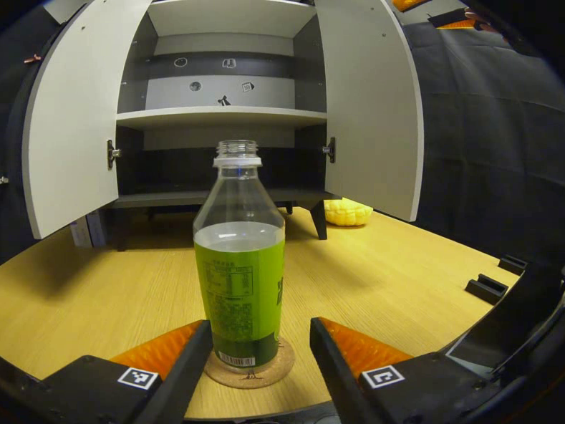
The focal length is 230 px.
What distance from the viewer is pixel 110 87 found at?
0.286 meters

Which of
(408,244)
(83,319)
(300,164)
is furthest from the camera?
(300,164)

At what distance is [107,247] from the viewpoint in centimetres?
43.8

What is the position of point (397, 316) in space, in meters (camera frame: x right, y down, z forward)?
(0.172, 0.170, 0.271)

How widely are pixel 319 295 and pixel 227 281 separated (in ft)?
0.762

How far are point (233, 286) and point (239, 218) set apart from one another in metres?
0.051

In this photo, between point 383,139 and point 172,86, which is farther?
point 172,86

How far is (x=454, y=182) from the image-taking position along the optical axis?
84.6cm

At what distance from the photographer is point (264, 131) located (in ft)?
2.167

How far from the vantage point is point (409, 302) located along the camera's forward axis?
0.301 meters

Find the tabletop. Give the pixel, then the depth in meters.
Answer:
(89,291), 0.264 meters

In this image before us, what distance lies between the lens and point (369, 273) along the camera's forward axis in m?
0.399

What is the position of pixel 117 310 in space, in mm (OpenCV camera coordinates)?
(-238, 166, 242)

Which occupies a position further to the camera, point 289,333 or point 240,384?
point 289,333

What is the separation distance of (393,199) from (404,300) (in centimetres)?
18.4

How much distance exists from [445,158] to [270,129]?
849mm

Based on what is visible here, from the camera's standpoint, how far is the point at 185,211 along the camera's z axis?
0.746 meters

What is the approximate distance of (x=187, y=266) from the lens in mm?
403
